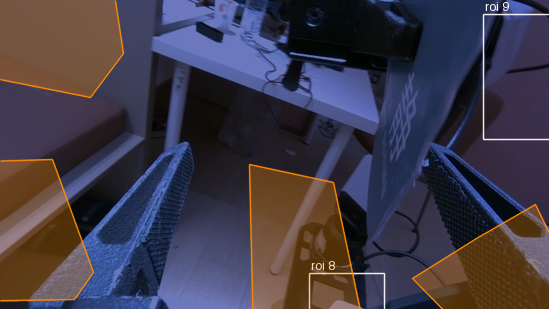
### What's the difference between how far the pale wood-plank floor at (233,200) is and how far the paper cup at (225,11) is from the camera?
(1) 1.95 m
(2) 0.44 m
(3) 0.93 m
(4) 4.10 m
2

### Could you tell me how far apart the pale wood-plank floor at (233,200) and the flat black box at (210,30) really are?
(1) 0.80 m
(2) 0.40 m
1

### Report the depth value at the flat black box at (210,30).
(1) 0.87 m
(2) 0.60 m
1

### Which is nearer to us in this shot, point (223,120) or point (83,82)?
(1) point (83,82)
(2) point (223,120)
1

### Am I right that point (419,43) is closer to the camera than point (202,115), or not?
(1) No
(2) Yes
2

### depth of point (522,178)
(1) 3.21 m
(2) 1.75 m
2

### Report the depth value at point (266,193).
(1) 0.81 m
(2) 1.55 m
2

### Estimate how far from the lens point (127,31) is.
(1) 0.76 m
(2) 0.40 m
1

